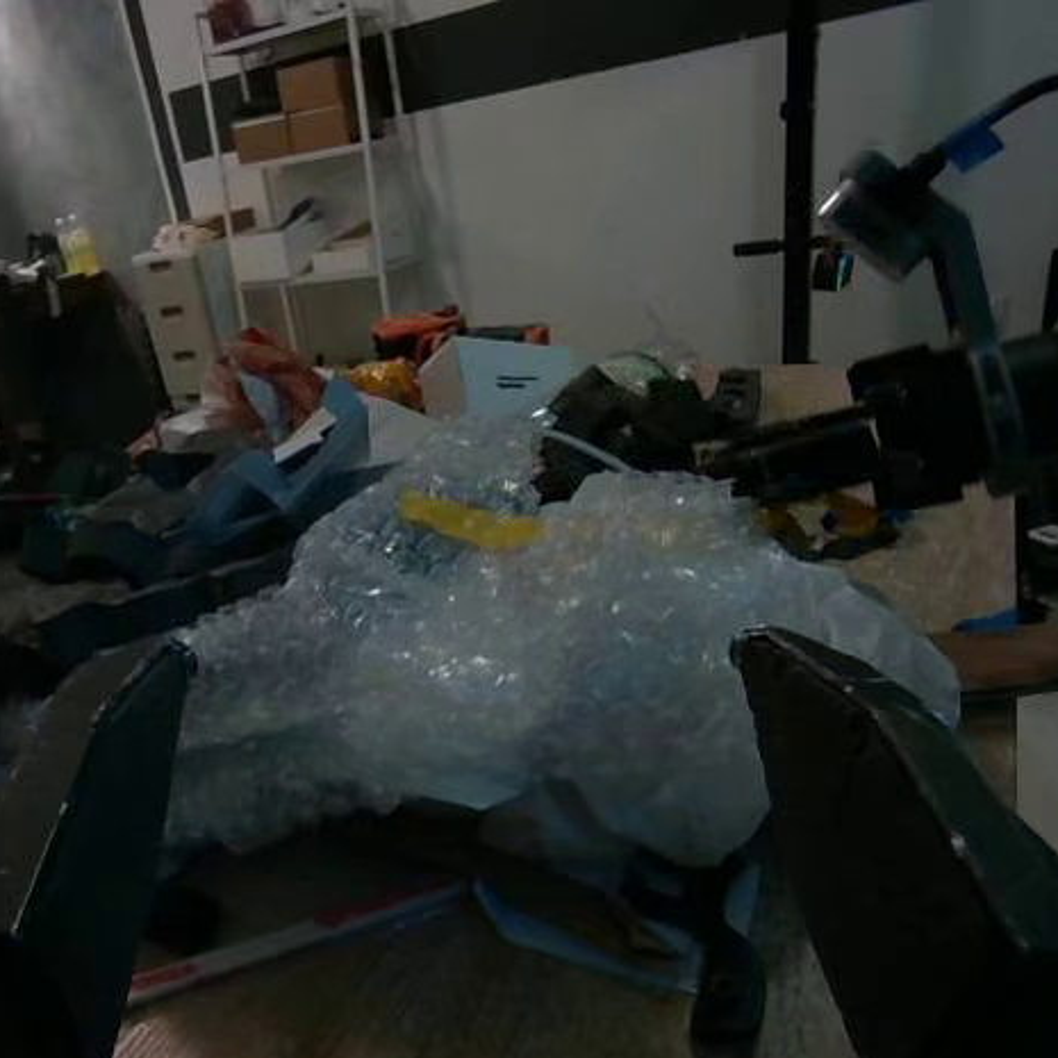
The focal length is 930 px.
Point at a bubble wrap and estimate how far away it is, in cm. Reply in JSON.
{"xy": [419, 665], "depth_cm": 25.7}
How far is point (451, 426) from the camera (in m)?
0.334
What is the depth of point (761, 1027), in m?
0.251
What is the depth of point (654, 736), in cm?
26.3
